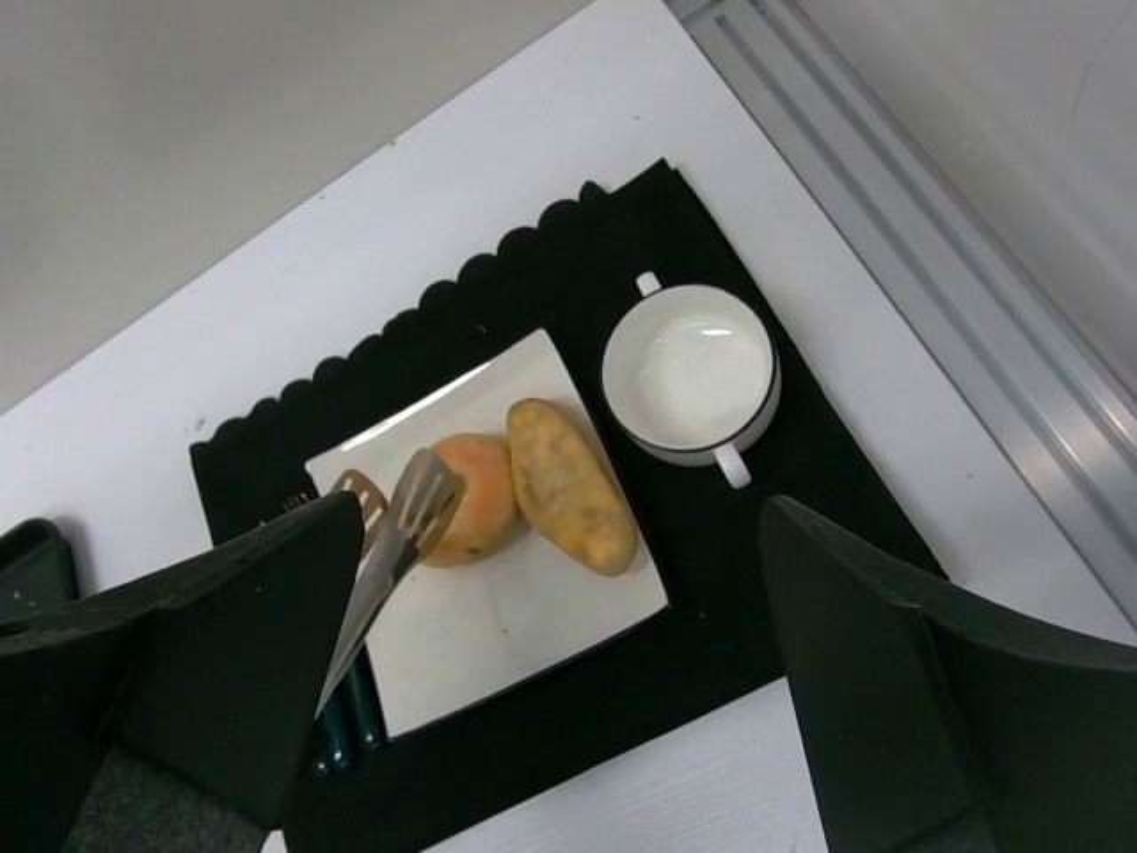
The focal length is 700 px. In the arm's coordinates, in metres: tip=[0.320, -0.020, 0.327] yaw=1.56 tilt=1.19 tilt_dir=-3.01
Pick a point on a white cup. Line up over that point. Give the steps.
White cup: at (690, 375)
Going straight down, the gripper lands at: (751, 589)
Error right in the image ~ -0.028 m
Error up in the image ~ 0.135 m
Image right, in the arm's axes = (cos(yaw), sin(yaw)) = (cos(1.56), sin(1.56)) = (0.011, 1.000)
Image up, in the arm's axes = (-sin(yaw), cos(yaw)) = (-1.000, 0.011)
Move = error right * image right + error up * image up = -0.028 * (0.011, 1.000) + 0.135 * (-1.000, 0.011) = (-0.135, -0.027) m
Target = tip + move = (0.320, -0.020) + (-0.135, -0.027) = (0.185, -0.047) m
Length of the move = sqrt((-0.135)**2 + (-0.027)**2) = 0.138 m
Lined up already (within 0.02 m)? 0.138 >= 0.02, so no
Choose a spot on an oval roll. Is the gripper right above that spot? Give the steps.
Oval roll: at (569, 484)
Going straight down, the gripper lands at: (751, 589)
Error right in the image ~ -0.099 m
Error up in the image ~ 0.062 m
Image right, in the arm's axes = (cos(yaw), sin(yaw)) = (cos(1.56), sin(1.56)) = (0.011, 1.000)
Image up, in the arm's axes = (-sin(yaw), cos(yaw)) = (-1.000, 0.011)
Move = error right * image right + error up * image up = -0.099 * (0.011, 1.000) + 0.062 * (-1.000, 0.011) = (-0.063, -0.098) m
Target = tip + move = (0.320, -0.020) + (-0.063, -0.098) = (0.257, -0.118) m
Length of the move = sqrt((-0.063)**2 + (-0.098)**2) = 0.117 m
Lined up (within 0.02 m)? 0.117 >= 0.02, so no
